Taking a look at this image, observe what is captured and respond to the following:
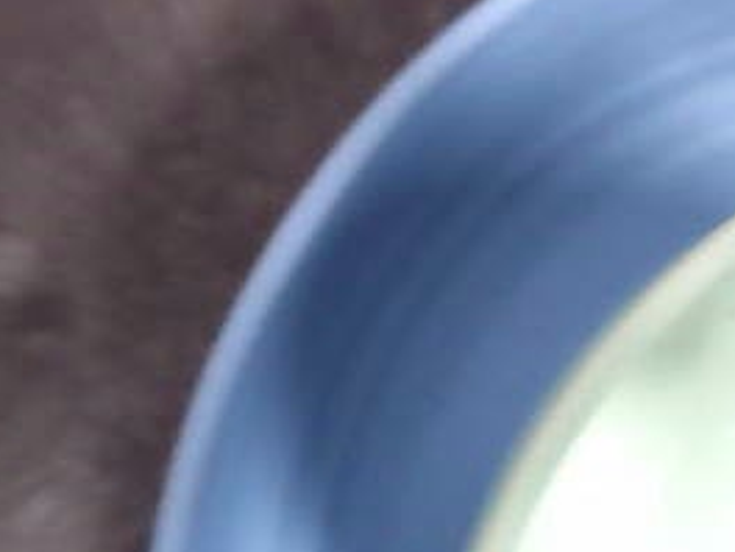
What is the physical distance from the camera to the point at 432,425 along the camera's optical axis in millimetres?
166

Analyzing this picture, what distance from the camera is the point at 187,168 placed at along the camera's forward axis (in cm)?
16.8

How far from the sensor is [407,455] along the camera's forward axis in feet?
0.538

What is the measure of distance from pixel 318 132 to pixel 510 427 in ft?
0.153

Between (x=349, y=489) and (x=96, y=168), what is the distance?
52 millimetres

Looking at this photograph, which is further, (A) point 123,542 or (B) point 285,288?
(A) point 123,542

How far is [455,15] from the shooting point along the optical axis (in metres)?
0.169

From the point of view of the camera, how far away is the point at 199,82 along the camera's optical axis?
0.168 meters

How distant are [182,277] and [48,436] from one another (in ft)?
0.087

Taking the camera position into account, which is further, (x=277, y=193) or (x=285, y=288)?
(x=277, y=193)

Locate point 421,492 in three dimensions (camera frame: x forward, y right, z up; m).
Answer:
(0.165, 0.007, -0.028)

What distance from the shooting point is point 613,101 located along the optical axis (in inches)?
6.36

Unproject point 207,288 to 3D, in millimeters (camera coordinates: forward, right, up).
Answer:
(170, -21, -2)

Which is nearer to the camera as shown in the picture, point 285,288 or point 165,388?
point 285,288

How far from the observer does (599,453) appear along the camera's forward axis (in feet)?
0.518

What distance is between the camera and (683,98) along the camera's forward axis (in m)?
0.163

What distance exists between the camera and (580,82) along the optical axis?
0.158m

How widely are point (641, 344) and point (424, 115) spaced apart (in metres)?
0.049

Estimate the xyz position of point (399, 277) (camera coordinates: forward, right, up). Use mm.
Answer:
(158, 4, 0)

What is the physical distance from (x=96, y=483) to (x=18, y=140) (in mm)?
45
